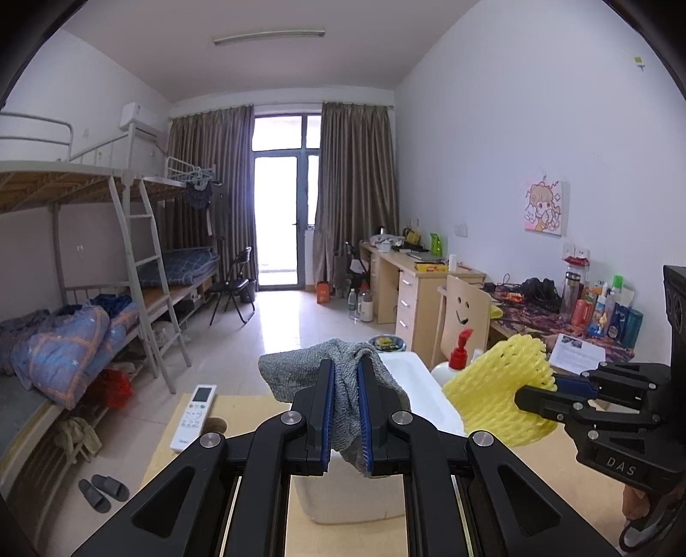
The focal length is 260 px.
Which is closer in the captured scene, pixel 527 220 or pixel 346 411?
pixel 346 411

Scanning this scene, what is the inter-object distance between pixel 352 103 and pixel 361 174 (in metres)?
1.16

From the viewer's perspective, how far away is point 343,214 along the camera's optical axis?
3.45 metres

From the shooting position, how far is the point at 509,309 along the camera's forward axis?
101.5cm

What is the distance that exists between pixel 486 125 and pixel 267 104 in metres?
3.00

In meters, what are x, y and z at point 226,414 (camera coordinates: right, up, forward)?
(-0.230, -0.223, 0.438)

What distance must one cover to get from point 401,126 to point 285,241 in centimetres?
234.3

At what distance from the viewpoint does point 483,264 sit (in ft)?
5.78

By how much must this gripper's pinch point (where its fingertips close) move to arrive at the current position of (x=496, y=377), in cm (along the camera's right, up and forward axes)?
(10.0, -1.7, 1.7)

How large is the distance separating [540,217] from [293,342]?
83.76 inches

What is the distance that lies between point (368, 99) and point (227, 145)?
2.12m

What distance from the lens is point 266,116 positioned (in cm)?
304.5

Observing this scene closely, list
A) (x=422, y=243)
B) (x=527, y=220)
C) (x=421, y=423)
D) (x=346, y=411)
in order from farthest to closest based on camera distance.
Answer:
1. (x=422, y=243)
2. (x=527, y=220)
3. (x=346, y=411)
4. (x=421, y=423)

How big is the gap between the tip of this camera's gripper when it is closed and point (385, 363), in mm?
241

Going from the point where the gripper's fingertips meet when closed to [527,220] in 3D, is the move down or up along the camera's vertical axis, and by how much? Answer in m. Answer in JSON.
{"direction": "up", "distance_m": 0.499}

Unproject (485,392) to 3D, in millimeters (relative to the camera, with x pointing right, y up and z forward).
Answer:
(94, -63, 152)

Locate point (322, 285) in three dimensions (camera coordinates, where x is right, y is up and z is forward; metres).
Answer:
(-0.286, 0.167, 3.305)

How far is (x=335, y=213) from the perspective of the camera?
11.238ft

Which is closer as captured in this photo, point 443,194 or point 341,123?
point 443,194

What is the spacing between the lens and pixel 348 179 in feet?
10.95

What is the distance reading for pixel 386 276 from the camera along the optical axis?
252.8 cm

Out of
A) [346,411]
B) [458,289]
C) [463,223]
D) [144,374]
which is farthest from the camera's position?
[463,223]

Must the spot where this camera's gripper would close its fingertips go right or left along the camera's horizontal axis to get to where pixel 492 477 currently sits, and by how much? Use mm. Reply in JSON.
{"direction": "right", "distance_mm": 39}

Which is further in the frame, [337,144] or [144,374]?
[337,144]

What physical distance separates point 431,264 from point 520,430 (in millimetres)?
1817

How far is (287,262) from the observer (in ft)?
12.38

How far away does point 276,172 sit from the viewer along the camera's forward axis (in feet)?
10.99
